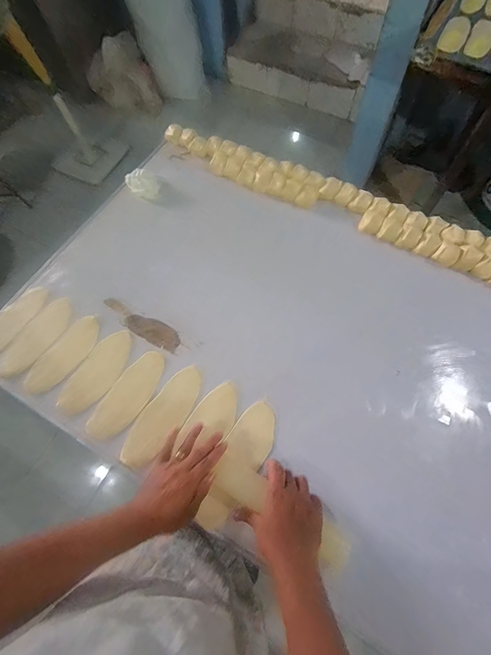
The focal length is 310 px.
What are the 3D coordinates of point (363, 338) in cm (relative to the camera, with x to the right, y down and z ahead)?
(24.7, 2.4, 65.7)

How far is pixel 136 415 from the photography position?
58.9 centimetres

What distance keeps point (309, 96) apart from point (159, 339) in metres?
2.20

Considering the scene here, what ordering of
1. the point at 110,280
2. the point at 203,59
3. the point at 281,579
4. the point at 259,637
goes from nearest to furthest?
the point at 281,579 < the point at 259,637 < the point at 110,280 < the point at 203,59

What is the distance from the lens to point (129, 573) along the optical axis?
1.491ft

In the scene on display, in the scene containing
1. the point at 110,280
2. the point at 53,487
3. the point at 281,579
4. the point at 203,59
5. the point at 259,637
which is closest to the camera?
the point at 281,579

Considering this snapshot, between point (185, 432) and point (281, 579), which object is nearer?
point (281, 579)

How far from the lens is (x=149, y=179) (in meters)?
0.81

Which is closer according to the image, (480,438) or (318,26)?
(480,438)

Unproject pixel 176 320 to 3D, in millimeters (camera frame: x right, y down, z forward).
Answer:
(-157, -16, 713)

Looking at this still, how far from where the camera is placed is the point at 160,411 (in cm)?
58.8

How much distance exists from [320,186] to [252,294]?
0.32 metres

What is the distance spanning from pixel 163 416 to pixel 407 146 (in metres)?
2.15

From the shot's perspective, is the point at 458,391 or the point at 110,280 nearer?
the point at 458,391

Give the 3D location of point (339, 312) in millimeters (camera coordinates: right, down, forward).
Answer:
(207, -33, 690)

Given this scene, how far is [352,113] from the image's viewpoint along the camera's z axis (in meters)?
1.94

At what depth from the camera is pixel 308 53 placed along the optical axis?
2.05 m

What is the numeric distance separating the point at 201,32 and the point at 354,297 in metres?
2.27

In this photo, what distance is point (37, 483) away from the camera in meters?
1.38

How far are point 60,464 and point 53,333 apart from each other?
42.35 inches

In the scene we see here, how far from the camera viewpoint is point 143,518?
1.417 feet

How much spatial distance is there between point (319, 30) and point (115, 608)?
2.81 meters

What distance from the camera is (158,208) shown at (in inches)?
30.81
